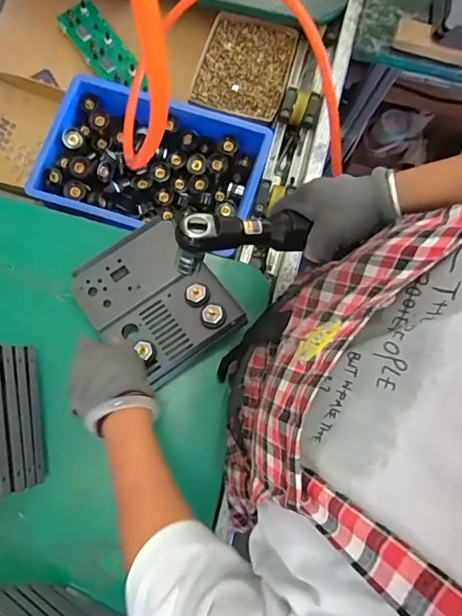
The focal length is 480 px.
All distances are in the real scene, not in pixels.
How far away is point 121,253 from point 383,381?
1.323 ft

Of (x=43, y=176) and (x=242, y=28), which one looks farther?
(x=242, y=28)

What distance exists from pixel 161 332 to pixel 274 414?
286 mm

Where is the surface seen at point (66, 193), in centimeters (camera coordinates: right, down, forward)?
(-23.1, -15.8, 64.2)

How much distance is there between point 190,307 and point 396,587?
0.403 meters

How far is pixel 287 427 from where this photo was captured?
0.994 ft

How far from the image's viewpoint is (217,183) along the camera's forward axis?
2.339 ft

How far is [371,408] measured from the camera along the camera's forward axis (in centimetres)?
28.3

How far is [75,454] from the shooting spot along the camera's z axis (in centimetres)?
59.0

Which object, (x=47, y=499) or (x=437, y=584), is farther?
(x=47, y=499)

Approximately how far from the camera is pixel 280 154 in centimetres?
78.2

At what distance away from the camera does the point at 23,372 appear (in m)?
0.524

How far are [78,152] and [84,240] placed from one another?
143 mm

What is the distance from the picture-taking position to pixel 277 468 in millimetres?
310

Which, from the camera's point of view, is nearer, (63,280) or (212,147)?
(63,280)

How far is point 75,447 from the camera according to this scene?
59.2cm

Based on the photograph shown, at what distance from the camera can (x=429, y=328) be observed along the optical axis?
10.90 inches

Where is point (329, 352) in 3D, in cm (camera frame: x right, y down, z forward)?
(5.3, 2.6, 29.1)

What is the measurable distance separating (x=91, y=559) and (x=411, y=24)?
0.836 meters

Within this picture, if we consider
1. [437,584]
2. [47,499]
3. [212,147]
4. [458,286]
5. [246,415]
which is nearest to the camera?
[437,584]

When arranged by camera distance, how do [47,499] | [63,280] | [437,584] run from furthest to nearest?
[63,280] > [47,499] > [437,584]

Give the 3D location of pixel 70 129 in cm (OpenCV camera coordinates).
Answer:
(-23.2, -25.5, 66.2)

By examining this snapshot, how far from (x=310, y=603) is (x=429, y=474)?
0.086m
